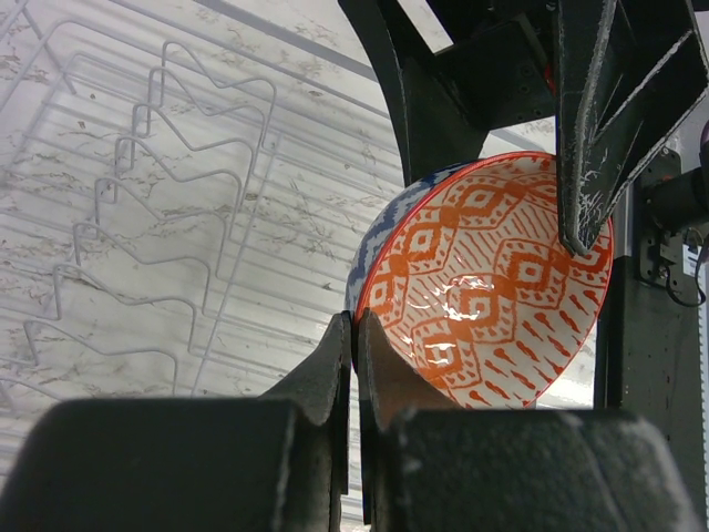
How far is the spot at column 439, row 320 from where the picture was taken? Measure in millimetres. 195mm
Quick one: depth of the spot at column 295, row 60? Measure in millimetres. 426mm
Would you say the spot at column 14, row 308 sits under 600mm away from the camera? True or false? true
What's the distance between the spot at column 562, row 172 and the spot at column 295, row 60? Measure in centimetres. 35.9cm
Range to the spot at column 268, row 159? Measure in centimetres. 39.0cm
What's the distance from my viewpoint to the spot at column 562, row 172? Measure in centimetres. 13.9cm
